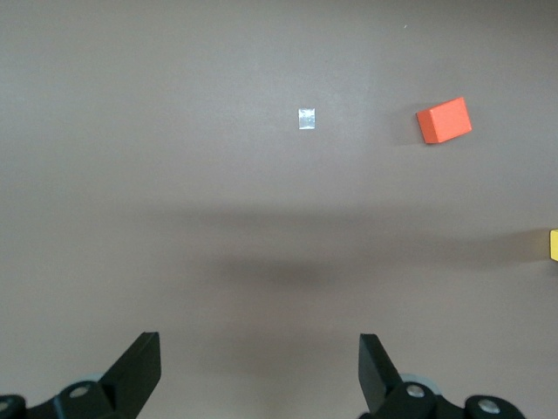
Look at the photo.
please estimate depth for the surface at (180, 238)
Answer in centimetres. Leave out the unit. 55
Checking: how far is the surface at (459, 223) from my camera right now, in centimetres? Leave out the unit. 54
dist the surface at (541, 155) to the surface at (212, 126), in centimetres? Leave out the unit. 51
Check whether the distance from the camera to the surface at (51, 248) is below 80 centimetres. Yes
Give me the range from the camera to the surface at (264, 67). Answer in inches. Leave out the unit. 20
